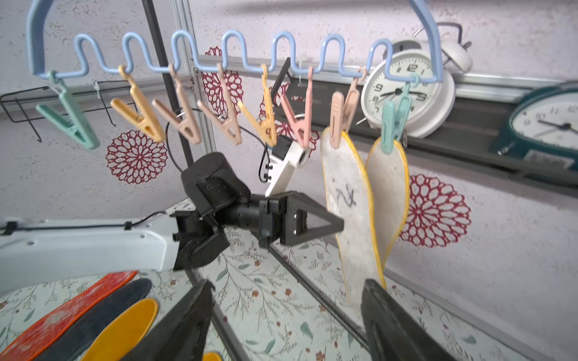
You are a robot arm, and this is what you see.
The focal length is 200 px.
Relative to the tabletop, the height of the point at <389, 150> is three hundred sixty-four millimetres.
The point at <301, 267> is zero millimetres above the tabletop.
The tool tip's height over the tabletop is three hundred sixty-six millimetres.
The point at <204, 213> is two hundred fifty-nine millimetres above the tabletop.
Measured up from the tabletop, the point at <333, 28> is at four hundred eighty-two millimetres.
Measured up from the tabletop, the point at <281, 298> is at zero millimetres.
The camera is four hundred fifty-nine millimetres above the tabletop.
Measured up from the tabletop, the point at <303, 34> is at four hundred seventy-two millimetres.
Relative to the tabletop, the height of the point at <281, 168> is three hundred thirteen millimetres.
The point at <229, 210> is two hundred forty-six millimetres above the tabletop.
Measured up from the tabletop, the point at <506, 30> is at four hundred seventy-one millimetres.
